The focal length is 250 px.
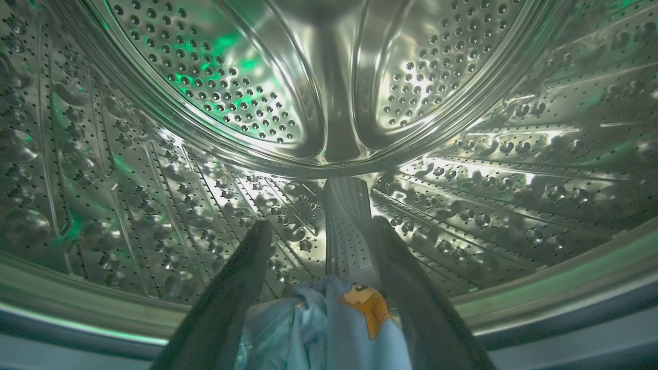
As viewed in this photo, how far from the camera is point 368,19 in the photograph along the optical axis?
0.770ft

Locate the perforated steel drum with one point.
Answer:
(329, 103)

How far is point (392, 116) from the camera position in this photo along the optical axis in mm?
300

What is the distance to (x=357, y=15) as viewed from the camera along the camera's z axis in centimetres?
22.9
